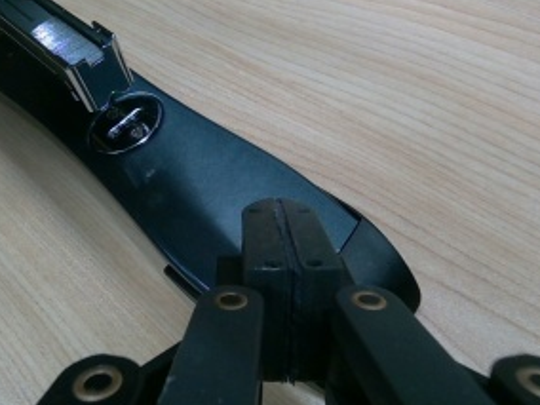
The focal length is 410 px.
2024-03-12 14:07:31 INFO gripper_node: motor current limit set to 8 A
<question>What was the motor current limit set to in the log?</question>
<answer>8 A</answer>
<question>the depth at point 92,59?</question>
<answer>Point 92,59 appears at a camera distance of 0.116 m.</answer>
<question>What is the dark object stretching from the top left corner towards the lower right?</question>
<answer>A black stapler</answer>
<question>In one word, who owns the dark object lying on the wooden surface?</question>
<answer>Unknown</answer>
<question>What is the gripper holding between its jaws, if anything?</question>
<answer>Nothing, the jaws are closed</answer>
